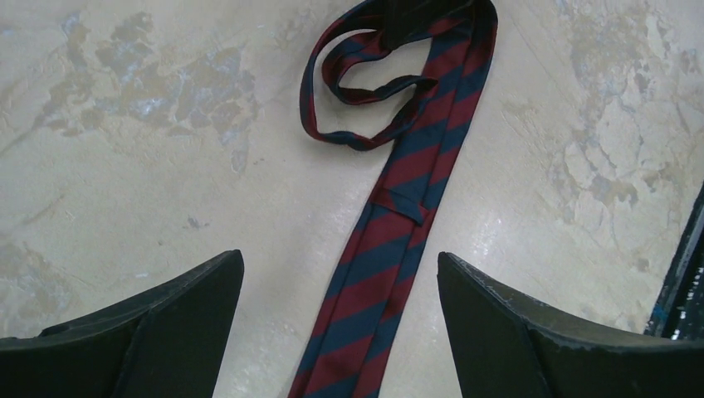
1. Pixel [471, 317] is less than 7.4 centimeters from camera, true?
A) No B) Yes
A
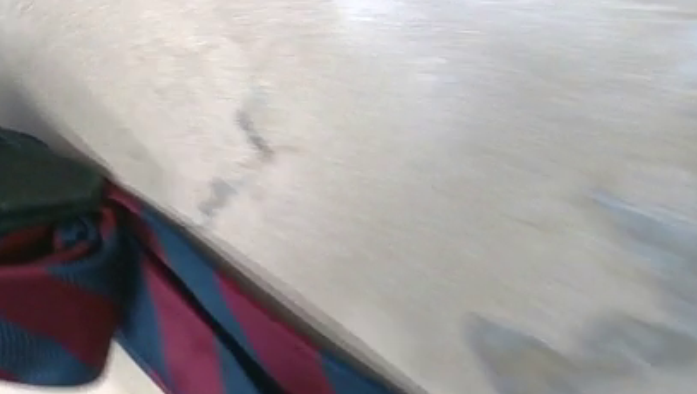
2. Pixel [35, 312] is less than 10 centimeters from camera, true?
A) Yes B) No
B
